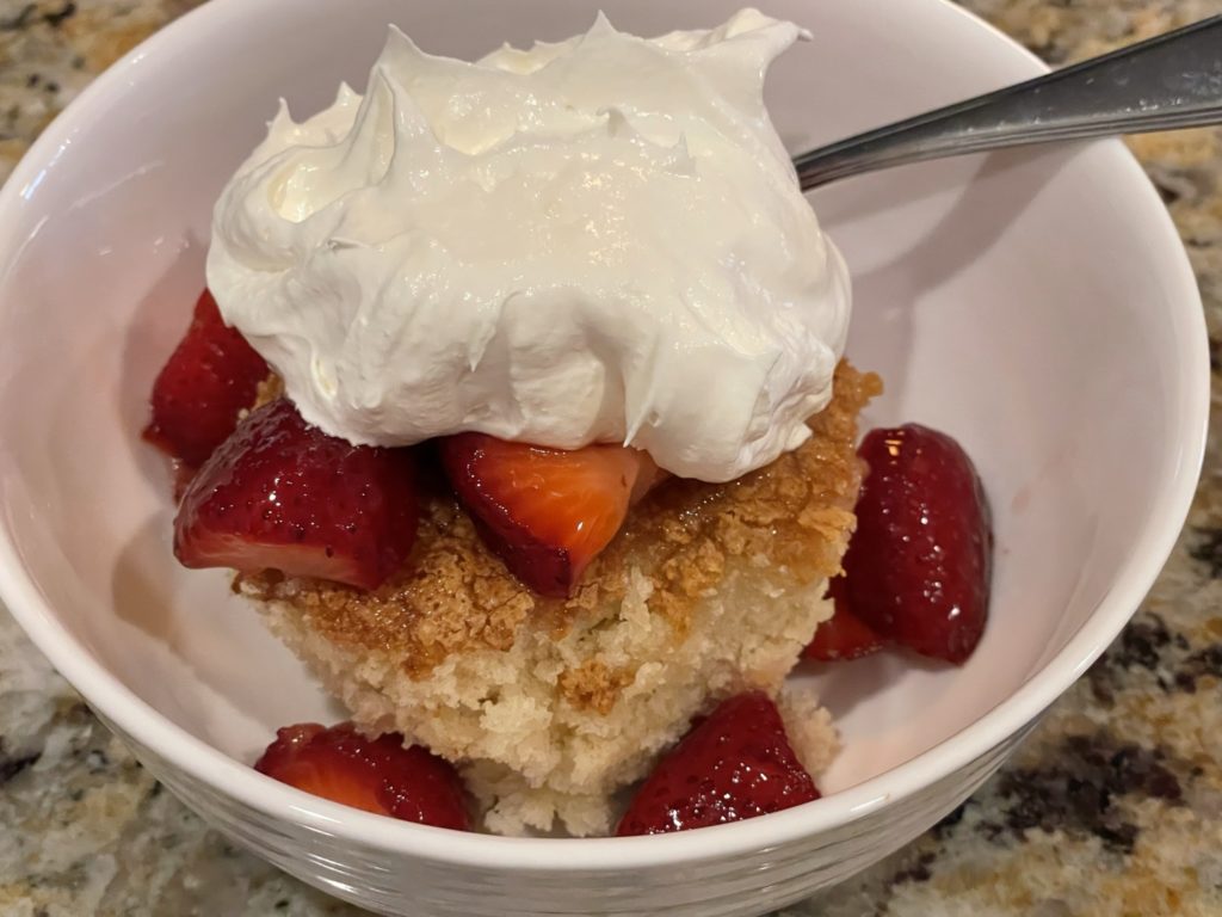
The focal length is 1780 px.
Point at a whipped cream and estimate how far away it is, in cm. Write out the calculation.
Position in the image: (545, 250)
Endpoints: (213, 240), (844, 264)
Span in pixels = sqrt((844 - 213)^2 + (264 - 240)^2) = 631 px
Actual span: about 7.4 cm
Depth = focal length * actual span / span in pixels = 1780 * 7.4 / 631 = 20.9 cm
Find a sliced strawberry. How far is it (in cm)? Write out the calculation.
Position in the image: (298, 504)
Endpoints: (184, 497), (418, 511)
Span in pixels = sqrt((418 - 184)^2 + (511 - 497)^2) = 234 px
Actual span: about 2.8 cm
Depth = focal length * actual span / span in pixels = 1780 * 2.8 / 234 = 21.3 cm
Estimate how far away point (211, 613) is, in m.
0.24
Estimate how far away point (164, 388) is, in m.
0.25
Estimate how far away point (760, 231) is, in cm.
21.1
